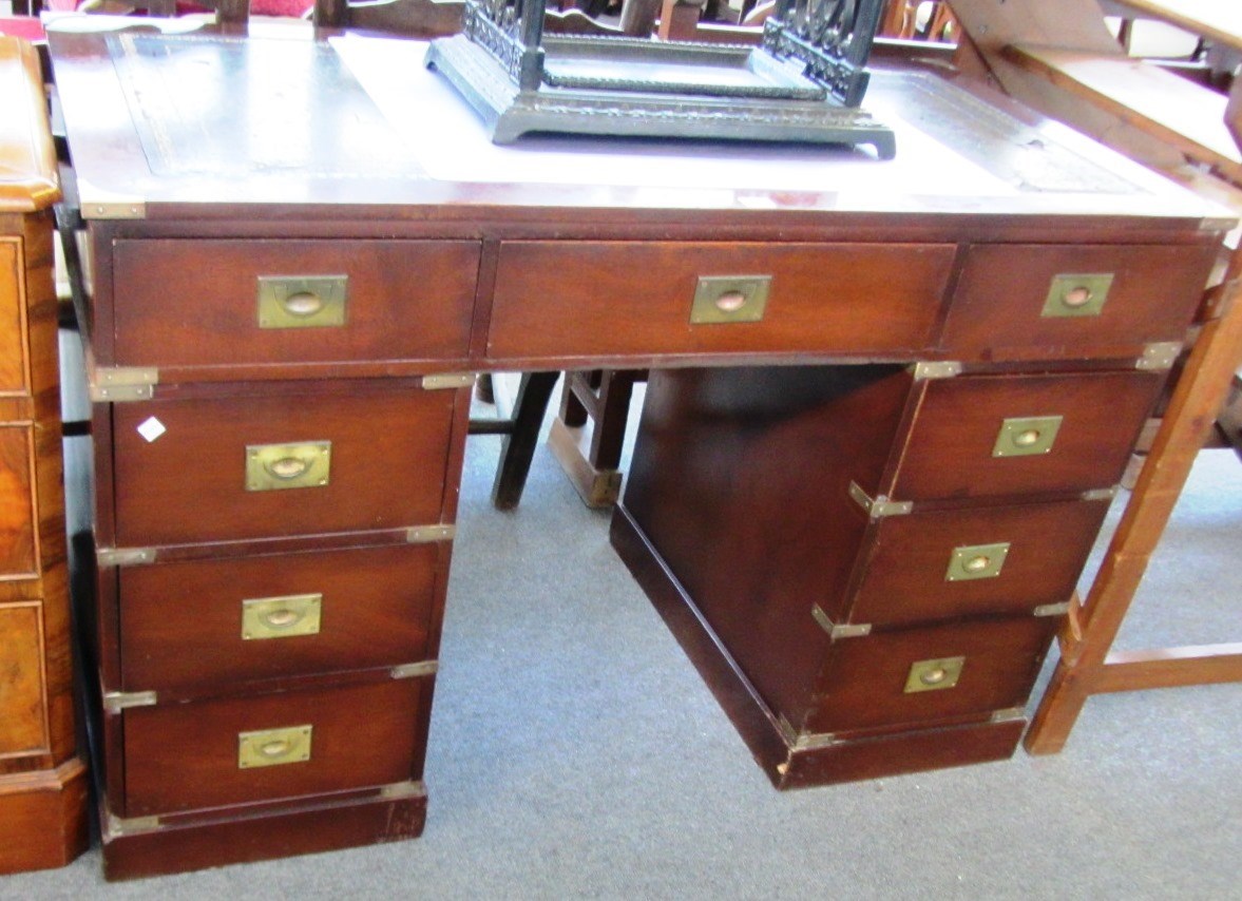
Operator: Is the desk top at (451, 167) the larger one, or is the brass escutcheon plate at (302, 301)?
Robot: the desk top
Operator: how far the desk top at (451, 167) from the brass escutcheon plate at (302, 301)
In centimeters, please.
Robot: 23 cm
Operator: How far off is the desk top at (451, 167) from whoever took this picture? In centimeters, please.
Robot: 203 cm
